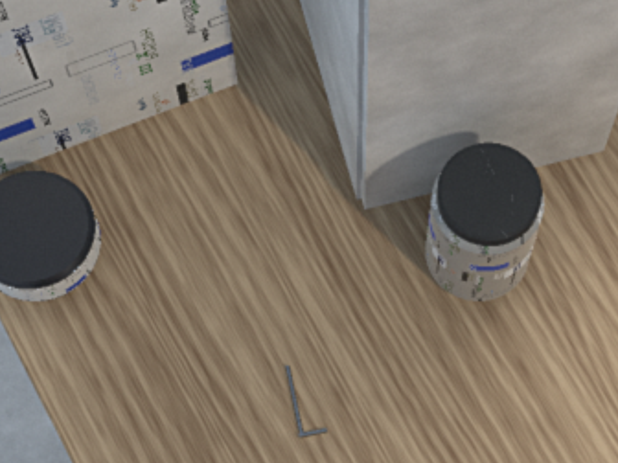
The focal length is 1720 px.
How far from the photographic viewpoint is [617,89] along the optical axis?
111.1 cm

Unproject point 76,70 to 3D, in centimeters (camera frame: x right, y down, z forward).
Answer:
(-15.0, -10.4, 112.3)

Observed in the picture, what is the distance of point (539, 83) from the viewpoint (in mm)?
1071

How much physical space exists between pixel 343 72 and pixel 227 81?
0.514 feet

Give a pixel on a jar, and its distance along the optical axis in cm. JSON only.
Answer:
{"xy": [482, 221], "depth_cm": 106.5}

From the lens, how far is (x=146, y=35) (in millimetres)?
1118

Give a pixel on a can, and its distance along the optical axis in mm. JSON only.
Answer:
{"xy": [34, 236], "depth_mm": 1161}

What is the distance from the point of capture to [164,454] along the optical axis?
3.749 ft

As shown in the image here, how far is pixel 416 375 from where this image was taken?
3.797ft

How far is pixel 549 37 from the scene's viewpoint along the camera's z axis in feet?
3.316

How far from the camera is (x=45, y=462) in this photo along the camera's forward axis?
6.882 ft

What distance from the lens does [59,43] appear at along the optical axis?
42.60 inches

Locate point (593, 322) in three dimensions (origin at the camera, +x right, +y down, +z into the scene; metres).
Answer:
(0.194, 0.062, 1.167)
